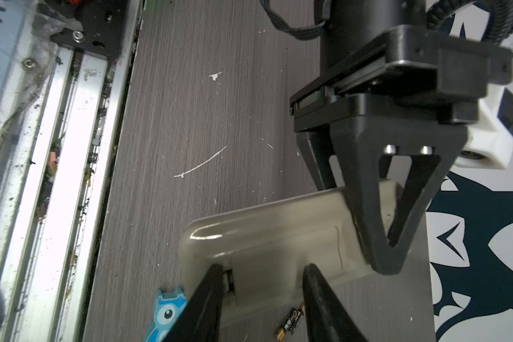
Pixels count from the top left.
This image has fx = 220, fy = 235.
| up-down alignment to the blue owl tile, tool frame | Down by 151mm |
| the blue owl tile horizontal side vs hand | Left |
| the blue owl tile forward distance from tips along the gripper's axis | 78mm |
